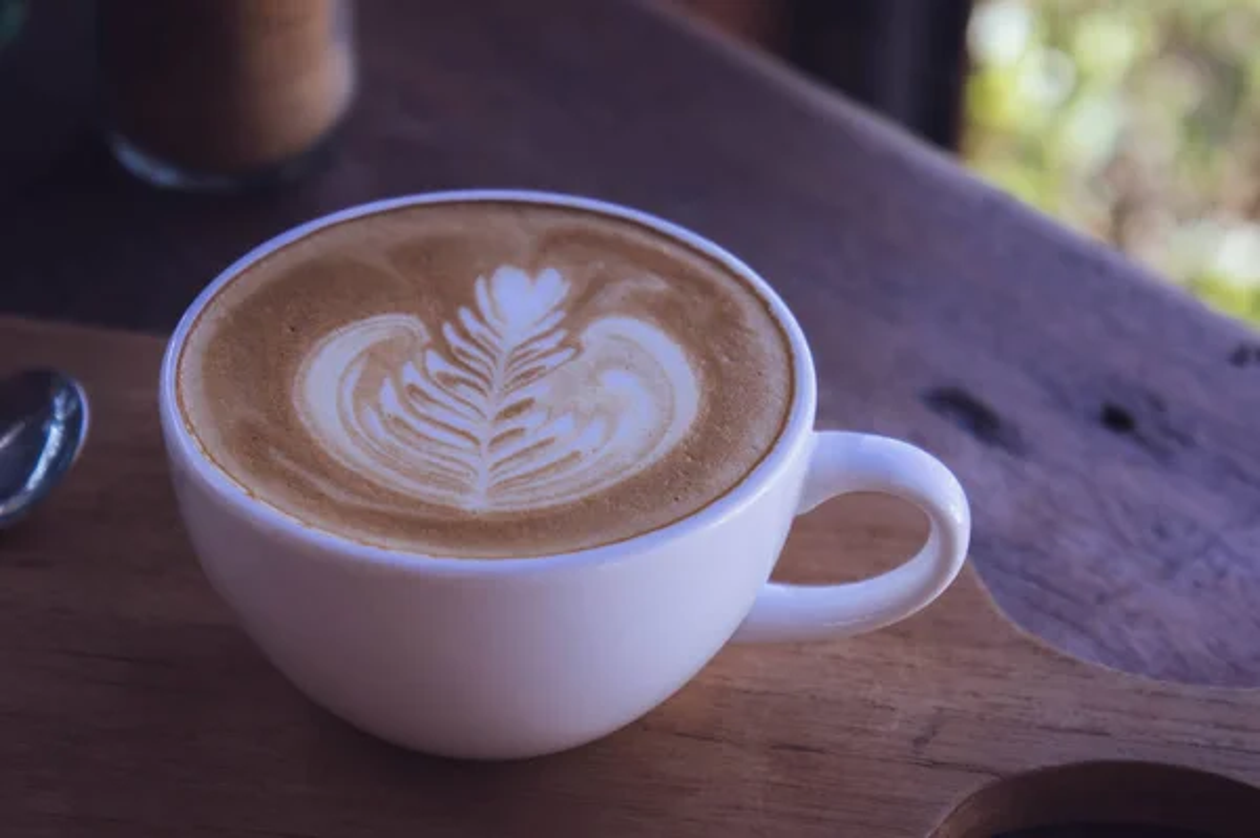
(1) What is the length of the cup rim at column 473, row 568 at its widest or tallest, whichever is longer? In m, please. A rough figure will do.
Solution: Around 0.10 m, longest side.
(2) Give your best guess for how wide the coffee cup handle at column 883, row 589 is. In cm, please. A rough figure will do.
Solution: Roughly 3 cm.
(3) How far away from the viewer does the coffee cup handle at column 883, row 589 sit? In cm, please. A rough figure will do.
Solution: Close to 38 cm.
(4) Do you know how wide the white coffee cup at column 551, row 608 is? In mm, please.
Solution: 117 mm or so.
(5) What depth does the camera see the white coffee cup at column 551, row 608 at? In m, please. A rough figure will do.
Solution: It's about 0.34 m away.
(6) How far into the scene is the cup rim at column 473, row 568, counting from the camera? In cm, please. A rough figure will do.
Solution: Approximately 34 cm.
